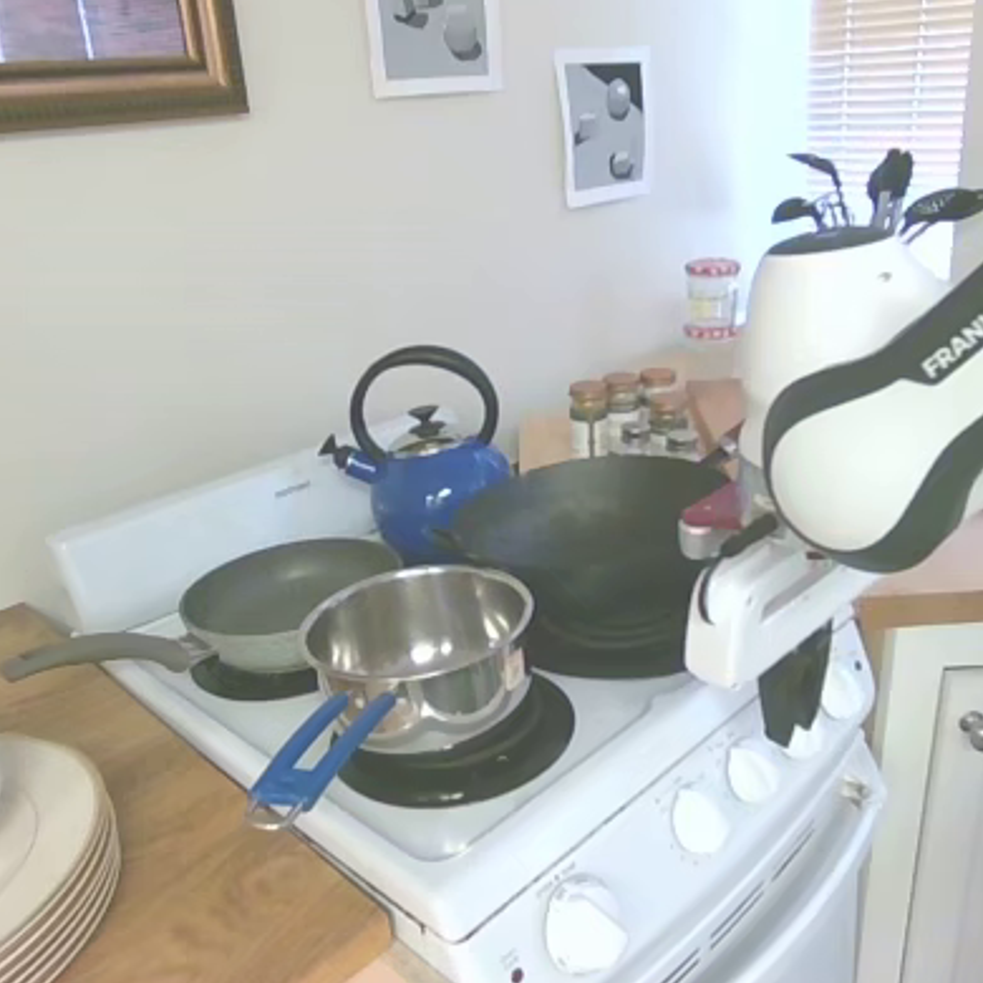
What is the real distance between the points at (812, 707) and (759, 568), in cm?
17.0
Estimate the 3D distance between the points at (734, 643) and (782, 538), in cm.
7.0
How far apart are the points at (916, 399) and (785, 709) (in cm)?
31.7
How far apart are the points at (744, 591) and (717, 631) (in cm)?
3.0
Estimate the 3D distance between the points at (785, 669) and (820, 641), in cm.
4.0
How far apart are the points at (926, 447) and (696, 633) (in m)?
0.21
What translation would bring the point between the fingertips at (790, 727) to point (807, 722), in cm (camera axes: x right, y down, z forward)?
1.2, -0.4, -0.3
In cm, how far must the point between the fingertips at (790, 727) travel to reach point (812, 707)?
2.3
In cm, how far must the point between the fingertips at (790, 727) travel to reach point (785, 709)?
4.1
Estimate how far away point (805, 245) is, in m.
0.53
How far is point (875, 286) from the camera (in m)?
0.51
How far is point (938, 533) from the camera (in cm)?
43.2
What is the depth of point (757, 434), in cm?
58.1
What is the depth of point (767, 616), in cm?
59.3
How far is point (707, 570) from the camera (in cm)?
56.3
